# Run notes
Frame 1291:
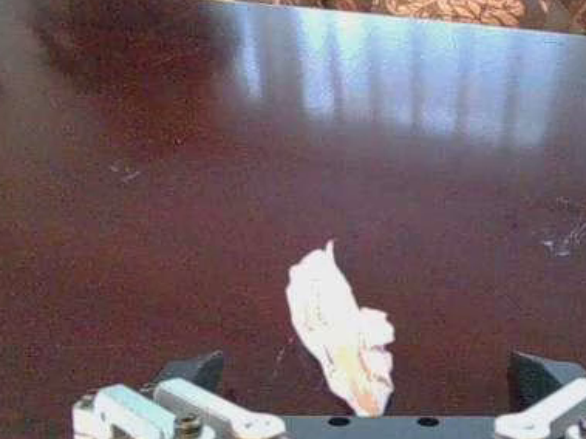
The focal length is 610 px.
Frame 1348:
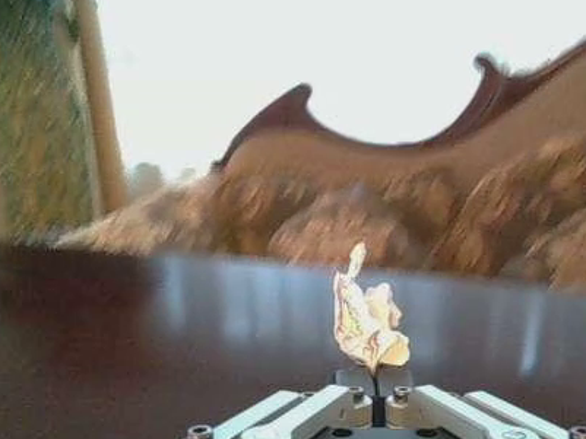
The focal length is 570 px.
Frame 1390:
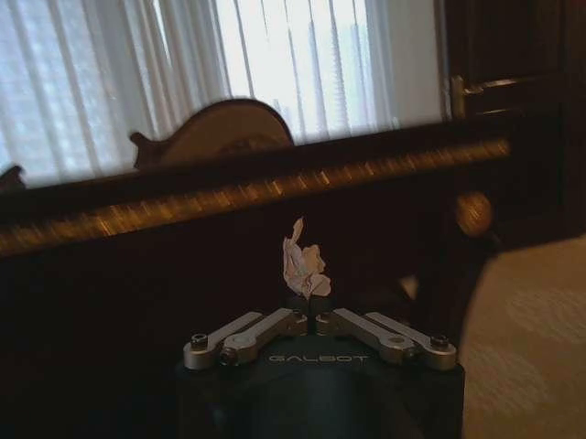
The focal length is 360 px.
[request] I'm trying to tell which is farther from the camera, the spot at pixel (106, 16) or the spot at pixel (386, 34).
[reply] spot at pixel (386, 34)
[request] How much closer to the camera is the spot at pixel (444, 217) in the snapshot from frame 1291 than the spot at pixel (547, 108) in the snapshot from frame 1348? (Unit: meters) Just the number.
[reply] 1.306
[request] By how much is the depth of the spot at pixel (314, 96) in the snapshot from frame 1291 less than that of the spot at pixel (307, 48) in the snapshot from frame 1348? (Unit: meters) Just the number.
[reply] 1.537
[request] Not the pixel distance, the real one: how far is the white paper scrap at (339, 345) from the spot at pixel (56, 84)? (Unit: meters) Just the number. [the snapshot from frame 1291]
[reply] 0.300
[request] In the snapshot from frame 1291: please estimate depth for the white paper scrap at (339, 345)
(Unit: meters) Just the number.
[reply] 0.204
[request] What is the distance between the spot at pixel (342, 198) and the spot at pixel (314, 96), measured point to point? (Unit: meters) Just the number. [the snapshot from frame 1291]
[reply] 0.103
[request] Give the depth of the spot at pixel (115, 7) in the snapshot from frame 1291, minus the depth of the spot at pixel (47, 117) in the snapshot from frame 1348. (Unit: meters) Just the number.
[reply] -1.532
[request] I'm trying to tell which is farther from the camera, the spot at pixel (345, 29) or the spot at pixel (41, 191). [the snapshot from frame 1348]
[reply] spot at pixel (41, 191)
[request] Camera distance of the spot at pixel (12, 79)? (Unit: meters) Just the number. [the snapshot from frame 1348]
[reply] 1.988
